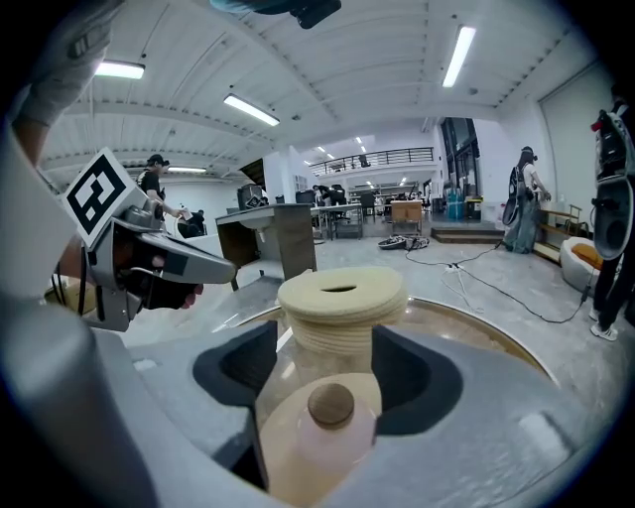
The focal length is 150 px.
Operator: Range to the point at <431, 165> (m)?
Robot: 6.42
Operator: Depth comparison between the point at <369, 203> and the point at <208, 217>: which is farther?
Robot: point at <208, 217>
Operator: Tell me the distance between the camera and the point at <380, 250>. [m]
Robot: 2.30
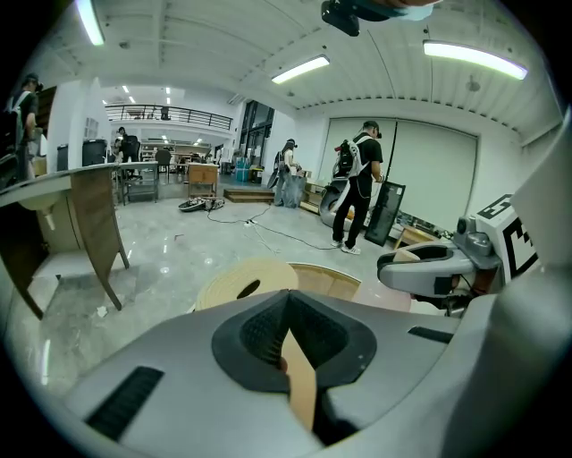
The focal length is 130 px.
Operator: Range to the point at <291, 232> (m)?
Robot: 1.98
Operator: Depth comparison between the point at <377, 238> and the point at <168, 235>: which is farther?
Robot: point at <377, 238>
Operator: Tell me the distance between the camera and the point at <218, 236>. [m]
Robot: 1.45
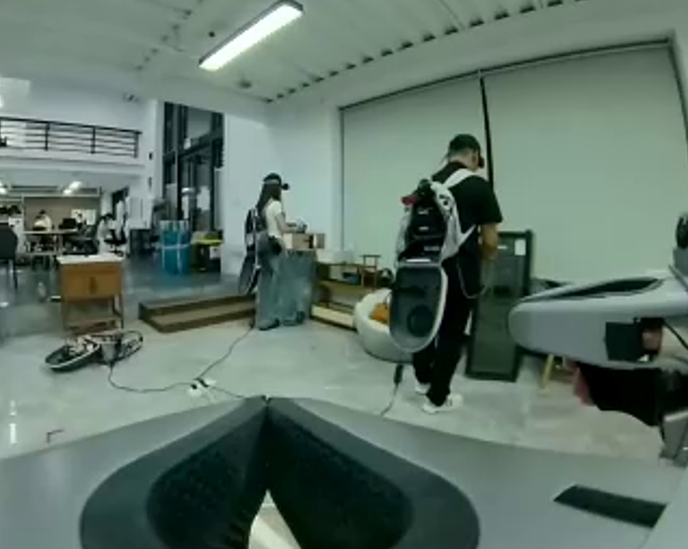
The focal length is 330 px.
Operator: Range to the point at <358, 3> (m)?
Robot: 2.26
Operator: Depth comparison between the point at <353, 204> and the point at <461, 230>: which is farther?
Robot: point at <353, 204>
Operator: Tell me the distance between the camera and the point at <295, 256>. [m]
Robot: 3.63
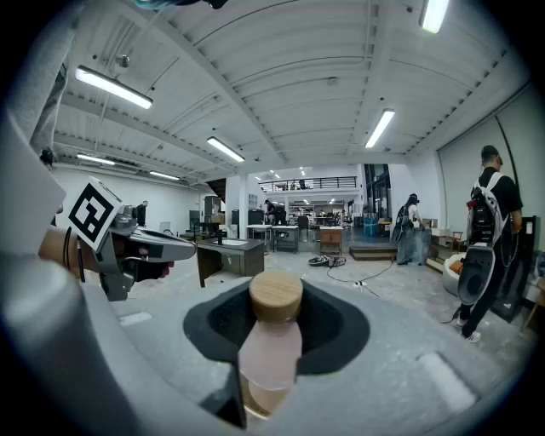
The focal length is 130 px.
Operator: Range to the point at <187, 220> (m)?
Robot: 5.66
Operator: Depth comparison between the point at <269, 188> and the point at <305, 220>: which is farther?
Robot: point at <269, 188>
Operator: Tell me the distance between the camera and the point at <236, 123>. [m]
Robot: 2.19
